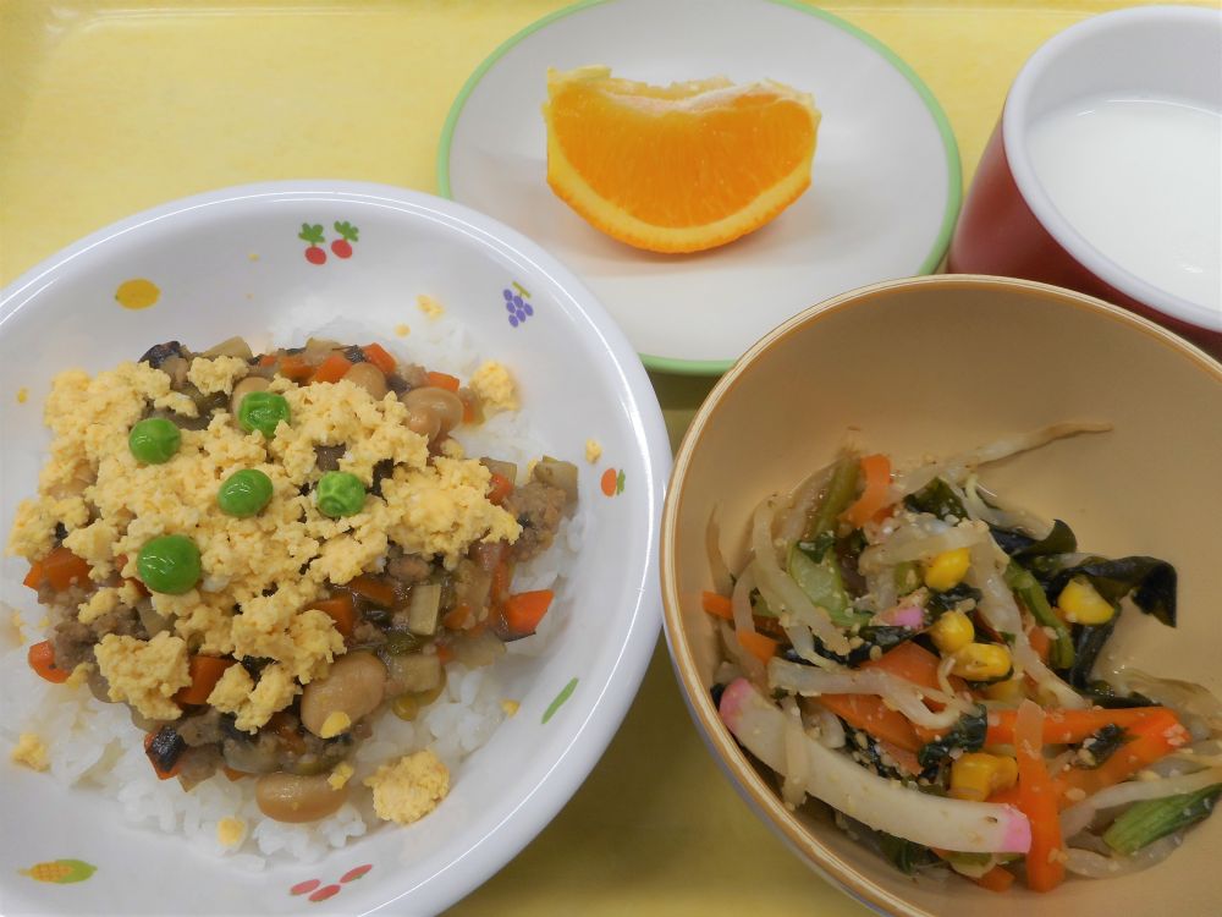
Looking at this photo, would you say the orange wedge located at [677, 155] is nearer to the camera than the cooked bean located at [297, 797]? No
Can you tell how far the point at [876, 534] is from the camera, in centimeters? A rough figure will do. 22 cm
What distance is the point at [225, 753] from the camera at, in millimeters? 217 mm
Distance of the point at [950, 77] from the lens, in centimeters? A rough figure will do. 34 cm
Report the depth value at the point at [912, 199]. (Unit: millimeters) 293 mm
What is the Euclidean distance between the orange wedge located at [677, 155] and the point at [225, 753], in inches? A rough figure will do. 7 in
